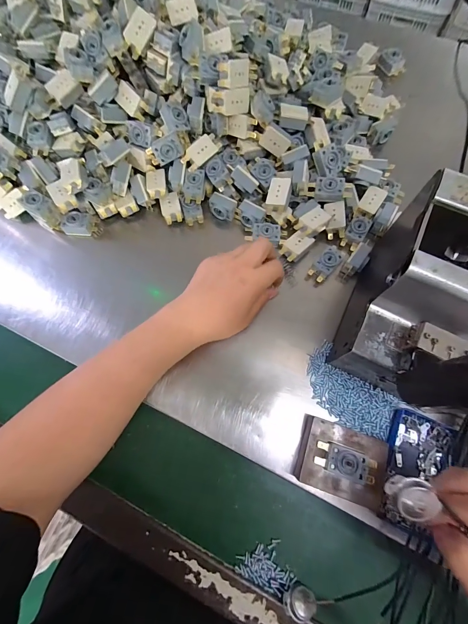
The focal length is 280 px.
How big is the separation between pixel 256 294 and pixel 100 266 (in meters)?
0.230

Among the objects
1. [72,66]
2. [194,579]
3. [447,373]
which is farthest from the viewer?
[72,66]

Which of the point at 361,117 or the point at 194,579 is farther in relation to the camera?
the point at 361,117

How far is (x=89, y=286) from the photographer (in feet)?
1.265

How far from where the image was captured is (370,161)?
0.418 meters

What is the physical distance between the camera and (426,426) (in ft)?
1.023

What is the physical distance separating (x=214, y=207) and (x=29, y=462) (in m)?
0.354

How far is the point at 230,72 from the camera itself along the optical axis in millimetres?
344

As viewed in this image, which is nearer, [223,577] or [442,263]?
[442,263]

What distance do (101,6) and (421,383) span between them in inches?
23.87

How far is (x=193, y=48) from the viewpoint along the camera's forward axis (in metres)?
0.352

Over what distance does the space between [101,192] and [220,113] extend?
0.192m

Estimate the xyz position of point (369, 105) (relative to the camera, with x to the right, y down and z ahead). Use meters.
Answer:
(0.213, -0.325, 0.447)

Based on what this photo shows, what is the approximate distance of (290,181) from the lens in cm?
37.2

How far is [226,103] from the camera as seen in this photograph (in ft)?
1.186

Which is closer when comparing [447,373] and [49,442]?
[447,373]

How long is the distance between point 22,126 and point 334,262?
0.461 meters

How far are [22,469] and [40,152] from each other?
393 millimetres

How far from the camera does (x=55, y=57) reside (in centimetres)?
37.9

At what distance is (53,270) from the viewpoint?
0.392 metres

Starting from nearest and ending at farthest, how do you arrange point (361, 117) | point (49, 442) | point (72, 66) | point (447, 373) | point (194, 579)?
point (447, 373), point (49, 442), point (194, 579), point (72, 66), point (361, 117)

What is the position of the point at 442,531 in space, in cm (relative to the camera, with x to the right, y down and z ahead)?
(13.8, 14.6, 18.9)

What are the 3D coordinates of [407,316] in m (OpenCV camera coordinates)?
(0.169, 0.004, 0.277)
